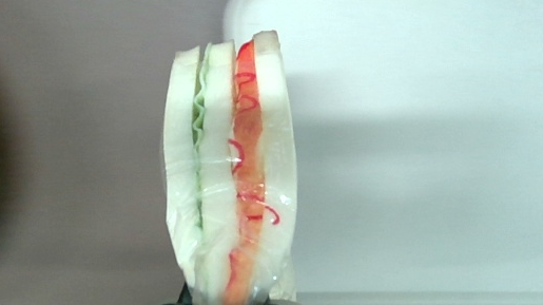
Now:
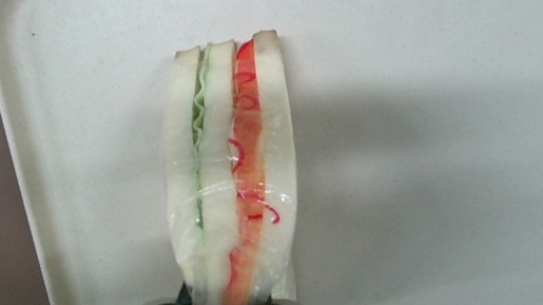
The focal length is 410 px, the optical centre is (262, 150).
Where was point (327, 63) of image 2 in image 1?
[449, 63]
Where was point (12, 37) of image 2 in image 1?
[244, 24]
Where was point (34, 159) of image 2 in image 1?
hidden
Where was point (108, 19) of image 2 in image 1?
[310, 19]
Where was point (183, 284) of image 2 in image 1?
on the gripper
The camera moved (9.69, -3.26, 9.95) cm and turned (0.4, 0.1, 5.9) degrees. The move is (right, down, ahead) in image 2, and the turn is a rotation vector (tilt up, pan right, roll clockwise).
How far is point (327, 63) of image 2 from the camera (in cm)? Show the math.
In image 1: (449, 63)
Lens distortion: small
Without the rotation = (449, 63) rotated by (-0.4, -0.1, -5.9) degrees = (438, 47)
Shift in x = 438 - 327 = 111 px
Pixels from centre = 438 - 262 = 176 px
Depth = (focal length · move right - pixels from centre · move ahead) / shift = (410 · 9.69 - 176 · 9.95) / 111 = (3972.9 - 1751.2) / 111 = 2221.7 / 111 = 20.0 cm
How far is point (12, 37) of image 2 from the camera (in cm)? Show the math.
In image 1: (244, 24)
Lens distortion: small
Without the rotation = (244, 24) rotated by (-0.4, -0.1, -5.9) degrees = (231, 30)
Shift in x = 231 - 12 = 219 px
Pixels from centre = 231 - 262 = -31 px
Depth = (focal length · move right - pixels from centre · move ahead) / shift = (410 · 9.69 - (-31) · 9.95) / 219 = (3972.9 - (-308.45)) / 219 = 4281.35 / 219 = 19.5 cm
